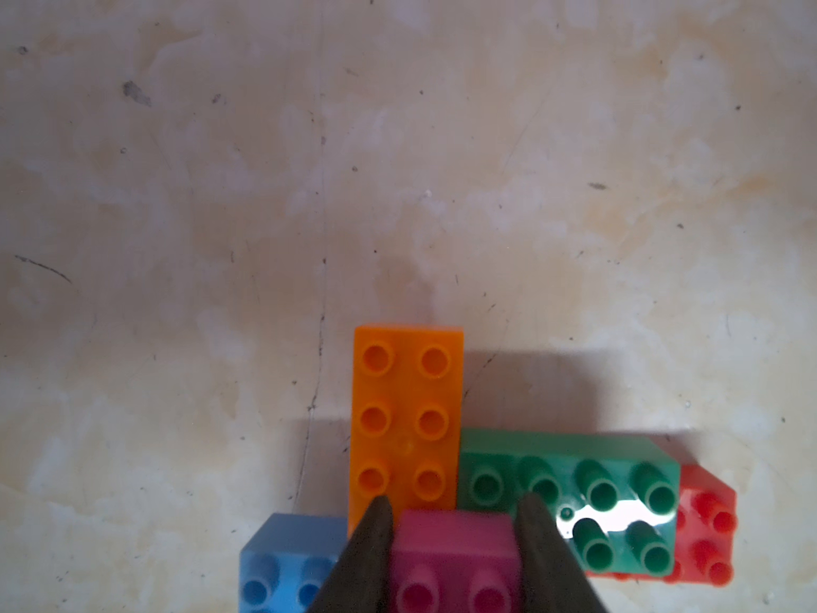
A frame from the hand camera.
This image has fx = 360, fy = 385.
Query: If I'm looking into the lens and want the pink square brick at pixel (455, 557) moved next to the blue brick at pixel (289, 557), do I move it to my right or left?
a) right
b) left
Result: a
Query: Project the centers of the pink square brick at pixel (455, 557) and the blue brick at pixel (289, 557) onto the image's horizontal axis. Which end of the resulting interval, left or right, comes from the pink square brick at pixel (455, 557)?
a) right
b) left
Result: a
